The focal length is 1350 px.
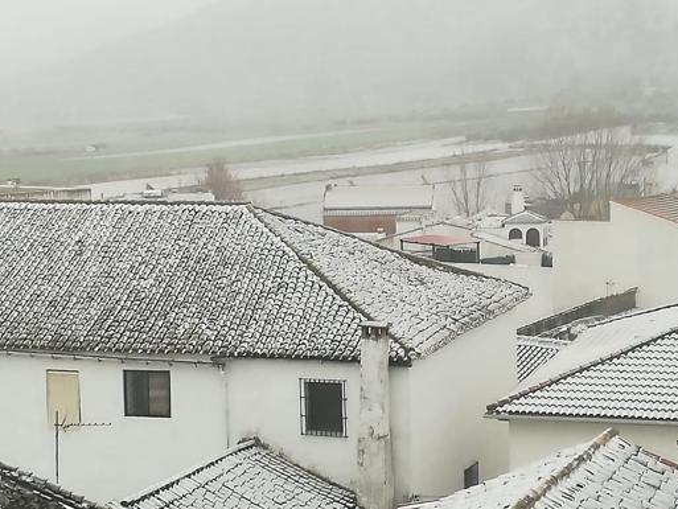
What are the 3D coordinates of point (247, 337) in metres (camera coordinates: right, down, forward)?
(-1.14, 1.04, 16.87)

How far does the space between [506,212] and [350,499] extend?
4316 cm

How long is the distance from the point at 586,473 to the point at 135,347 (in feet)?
27.4

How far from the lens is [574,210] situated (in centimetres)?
6578

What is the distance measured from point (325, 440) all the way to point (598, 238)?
719 inches

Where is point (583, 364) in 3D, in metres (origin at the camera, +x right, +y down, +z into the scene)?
(2.90, 1.30, 16.09)

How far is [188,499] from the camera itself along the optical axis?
46.7ft

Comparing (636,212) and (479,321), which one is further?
(636,212)

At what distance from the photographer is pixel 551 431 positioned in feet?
48.9

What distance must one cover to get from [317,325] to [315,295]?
68 centimetres

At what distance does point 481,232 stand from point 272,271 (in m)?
26.2

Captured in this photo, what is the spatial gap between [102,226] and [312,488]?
19.6ft

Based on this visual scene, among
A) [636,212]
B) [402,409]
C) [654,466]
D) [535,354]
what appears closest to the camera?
[654,466]

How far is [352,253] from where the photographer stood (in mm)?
19596

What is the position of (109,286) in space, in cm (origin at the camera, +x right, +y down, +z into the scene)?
(-314, 43, 1844)

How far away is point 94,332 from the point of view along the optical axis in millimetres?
17506

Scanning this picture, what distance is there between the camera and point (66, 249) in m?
19.5

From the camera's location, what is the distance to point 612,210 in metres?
32.9

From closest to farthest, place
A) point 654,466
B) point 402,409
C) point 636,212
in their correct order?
point 654,466
point 402,409
point 636,212

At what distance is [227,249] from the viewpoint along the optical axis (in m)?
18.7

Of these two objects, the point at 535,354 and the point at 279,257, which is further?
the point at 535,354

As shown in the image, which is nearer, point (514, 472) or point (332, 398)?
point (514, 472)

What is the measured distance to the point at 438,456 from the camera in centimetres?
1731
